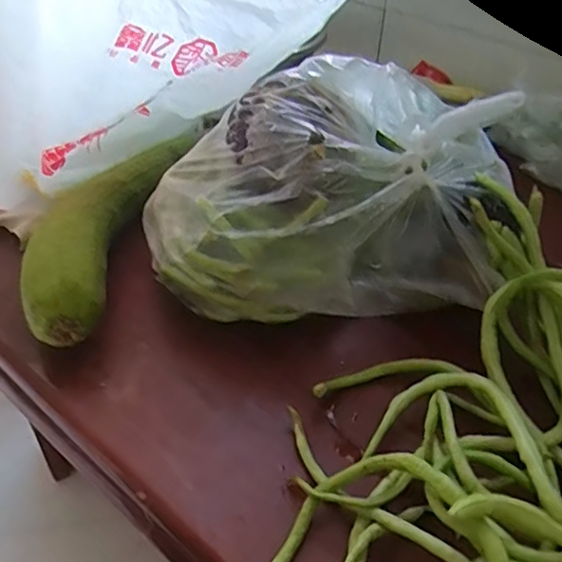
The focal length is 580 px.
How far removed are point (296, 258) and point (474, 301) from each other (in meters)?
0.144

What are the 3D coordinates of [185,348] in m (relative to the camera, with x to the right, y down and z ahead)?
(-0.076, 0.054, 0.467)

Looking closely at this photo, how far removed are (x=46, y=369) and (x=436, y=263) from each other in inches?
12.12

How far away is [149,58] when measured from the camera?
0.438 m

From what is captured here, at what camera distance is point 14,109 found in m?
0.485

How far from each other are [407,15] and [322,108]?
1.373ft

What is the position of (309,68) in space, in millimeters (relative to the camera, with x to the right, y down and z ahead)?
(22, -164, 449)

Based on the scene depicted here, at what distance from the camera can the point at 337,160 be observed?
42.0cm

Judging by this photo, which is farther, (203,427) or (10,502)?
(10,502)

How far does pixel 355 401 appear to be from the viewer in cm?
42.8

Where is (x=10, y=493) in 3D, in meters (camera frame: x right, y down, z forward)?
(-0.404, 0.317, 0.870)

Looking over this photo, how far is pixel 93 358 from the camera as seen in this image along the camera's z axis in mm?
446

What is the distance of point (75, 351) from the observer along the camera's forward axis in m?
0.447

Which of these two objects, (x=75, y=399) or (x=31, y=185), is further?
(x=31, y=185)

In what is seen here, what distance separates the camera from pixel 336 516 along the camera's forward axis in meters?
0.368

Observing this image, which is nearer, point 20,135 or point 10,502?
point 20,135

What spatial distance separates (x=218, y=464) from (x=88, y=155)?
0.328 m

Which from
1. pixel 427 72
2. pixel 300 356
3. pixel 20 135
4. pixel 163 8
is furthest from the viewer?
pixel 427 72

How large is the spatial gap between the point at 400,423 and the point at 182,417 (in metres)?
0.156

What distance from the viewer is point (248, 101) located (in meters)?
0.452

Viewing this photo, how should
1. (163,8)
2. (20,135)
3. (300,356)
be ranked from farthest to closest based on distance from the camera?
(20,135)
(300,356)
(163,8)

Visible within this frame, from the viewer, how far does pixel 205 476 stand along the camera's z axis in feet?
1.255

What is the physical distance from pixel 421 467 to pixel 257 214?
0.693ft
